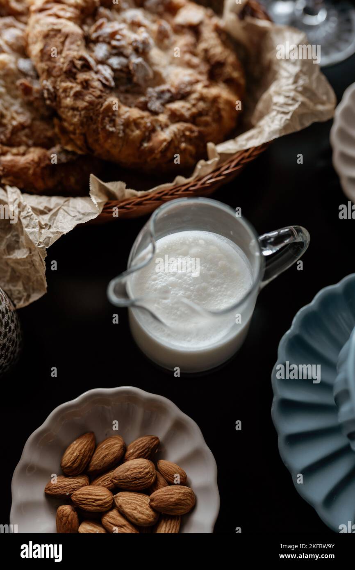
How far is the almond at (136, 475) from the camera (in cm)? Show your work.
Edge pixels: (111, 475), (156, 475)
Physical size ~ 2.4 cm
Size in the image = 156 - 111 = 45 px
Focal length ~ 850 px
Depth = focal length * physical size / size in the image = 850 * 2.4 / 45 = 45.3 cm
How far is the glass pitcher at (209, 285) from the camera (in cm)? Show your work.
Edge pixels: (240, 213), (144, 353)
Physical size ~ 8.7 cm
Size in the image = sqrt((240 - 144)**2 + (353 - 213)**2) = 170 px
Depth = focal length * physical size / size in the image = 850 * 8.7 / 170 = 43.5 cm
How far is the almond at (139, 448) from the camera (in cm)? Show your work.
Edge pixels: (126, 449), (159, 446)
Physical size ~ 1.8 cm
Size in the image = sqrt((159 - 126)**2 + (449 - 446)**2) = 33 px
Depth = focal length * physical size / size in the image = 850 * 1.8 / 33 = 46.4 cm
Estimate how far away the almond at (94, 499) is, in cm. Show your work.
Edge pixels: (70, 497), (113, 501)
Physical size ~ 2.2 cm
Size in the image = sqrt((113 - 70)**2 + (501 - 497)**2) = 43 px
Depth = focal length * physical size / size in the image = 850 * 2.2 / 43 = 43.5 cm
